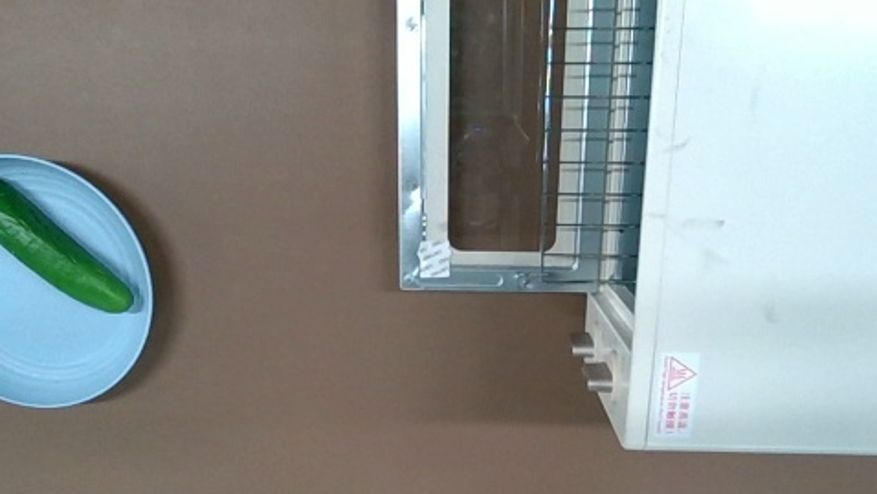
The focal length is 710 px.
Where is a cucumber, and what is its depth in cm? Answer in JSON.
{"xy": [48, 243], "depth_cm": 59.1}
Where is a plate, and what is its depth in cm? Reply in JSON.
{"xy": [24, 281], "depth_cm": 63.3}
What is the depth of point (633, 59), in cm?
52.9
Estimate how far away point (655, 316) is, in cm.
41.5
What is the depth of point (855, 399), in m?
0.424
